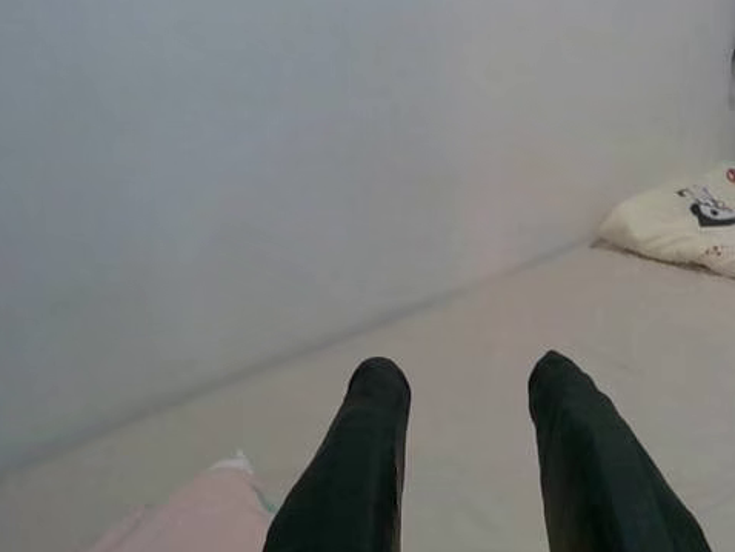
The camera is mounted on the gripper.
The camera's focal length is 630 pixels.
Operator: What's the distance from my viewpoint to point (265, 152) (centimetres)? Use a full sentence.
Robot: In camera coordinates, point (265, 152) has a depth of 88.8 cm.
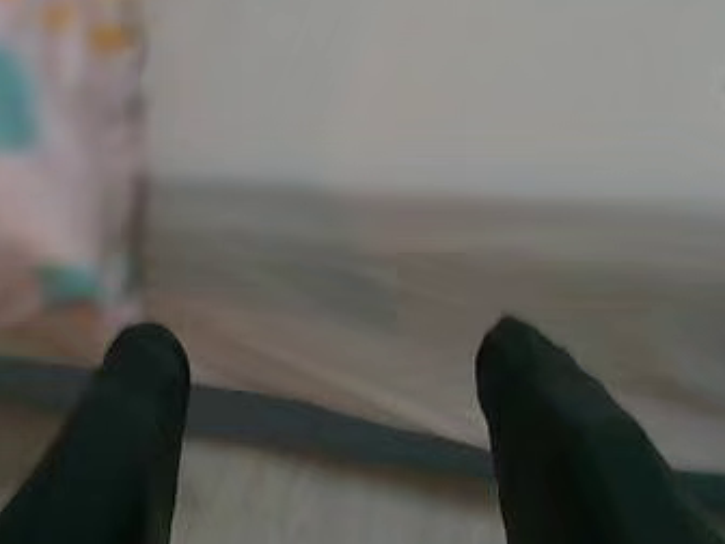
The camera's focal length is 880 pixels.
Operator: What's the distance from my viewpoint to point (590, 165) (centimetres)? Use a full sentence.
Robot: In camera coordinates, point (590, 165) has a depth of 47.4 cm.
